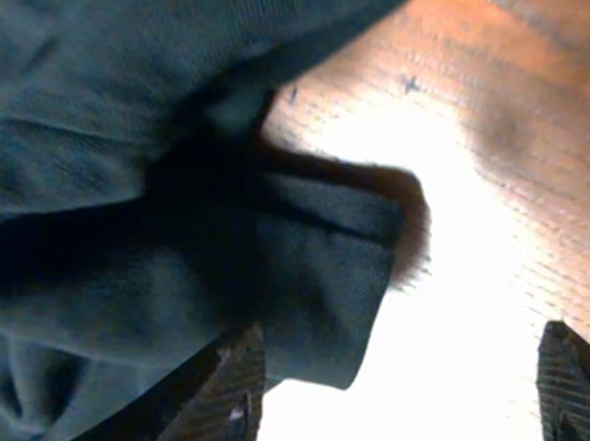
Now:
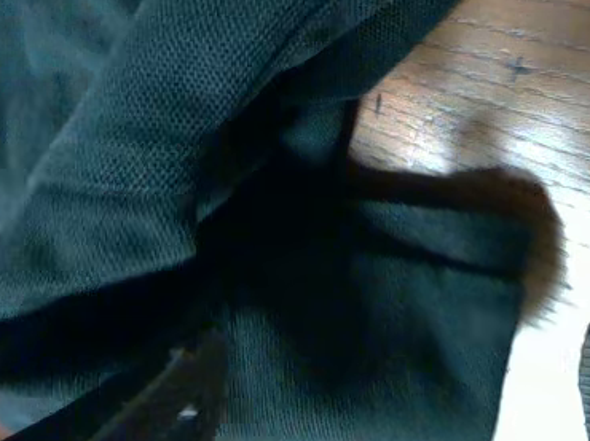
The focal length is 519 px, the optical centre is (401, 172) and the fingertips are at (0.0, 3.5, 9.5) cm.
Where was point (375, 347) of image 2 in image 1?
[271, 291]
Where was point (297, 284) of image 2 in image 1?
[208, 236]
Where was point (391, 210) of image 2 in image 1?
[295, 183]
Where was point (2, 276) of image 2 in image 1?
out of view
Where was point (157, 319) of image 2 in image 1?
[86, 252]
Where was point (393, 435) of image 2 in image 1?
[280, 361]
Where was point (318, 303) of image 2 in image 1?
[225, 253]
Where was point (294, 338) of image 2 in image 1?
[203, 277]
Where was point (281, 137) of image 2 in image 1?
[208, 111]
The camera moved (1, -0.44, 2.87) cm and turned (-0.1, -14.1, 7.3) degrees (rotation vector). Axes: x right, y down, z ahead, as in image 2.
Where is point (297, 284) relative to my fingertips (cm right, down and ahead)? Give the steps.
In image 1: (208, 236)
Lens distortion: small
With the camera's turn undone = (208, 236) rotated by (0.1, 14.1, -7.3) degrees = (352, 246)
Parallax in x = 352 - 297 = 55 px
Pixels from centre = 352 - 401 = -49 px
Depth = (focal length * move right - pixels from centre * move ahead) / parallax = (519 * 1 - (-49) * 2.87) / 55 = (519 - (-140.63)) / 55 = 659.63 / 55 = 12.0 cm
Right of the camera = (x - centre x) * depth / focal length = (297 - 401) * 12.0 / 519 = -2.4 cm
Down from the camera = (y - centre y) * depth / focal length = (284 - 172) * 12.0 / 519 = 2.6 cm
Offset = (right, down, depth) - fingertips = (-2.4, 2.6, 12.0) - (0.0, 3.5, 9.5) = (-2.4, -0.9, 2.5) cm
Would closing now pinch that exact spot? no
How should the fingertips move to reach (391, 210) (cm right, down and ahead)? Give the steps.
In image 1: (295, 183)
Lens distortion: small
With the camera's turn undone = (295, 183) rotated by (0.1, 14.1, -7.3) degrees = (426, 187)
Parallax in x = 426 - 391 = 35 px
Pixels from centre = 426 - 401 = 25 px
Depth = (focal length * move right - pixels from centre * move ahead) / parallax = (519 * 1 - 25 * 2.87) / 35 = (519 - 71.75) / 35 = 447.25 / 35 = 12.8 cm
Right of the camera = (x - centre x) * depth / focal length = (391 - 401) * 12.8 / 519 = -0.2 cm
Down from the camera = (y - centre y) * depth / focal length = (210 - 172) * 12.8 / 519 = 0.9 cm
Offset = (right, down, depth) - fingertips = (-0.2, 0.9, 12.8) - (0.0, 3.5, 9.5) = (-0.2, -2.6, 3.3) cm
Would closing now pinch that exact spot? no
